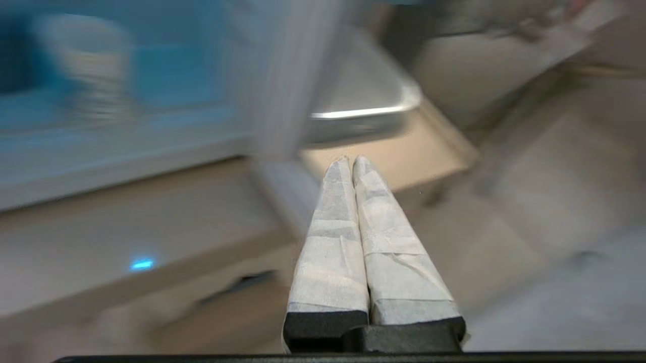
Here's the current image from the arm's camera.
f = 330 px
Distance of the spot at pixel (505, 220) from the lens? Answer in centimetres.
188
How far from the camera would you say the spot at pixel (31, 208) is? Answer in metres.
0.38
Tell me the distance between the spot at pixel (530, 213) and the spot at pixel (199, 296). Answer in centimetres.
167
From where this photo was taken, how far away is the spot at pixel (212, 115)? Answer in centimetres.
49
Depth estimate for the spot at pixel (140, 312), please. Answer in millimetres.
692
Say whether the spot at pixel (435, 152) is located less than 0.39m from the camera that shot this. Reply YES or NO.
NO.
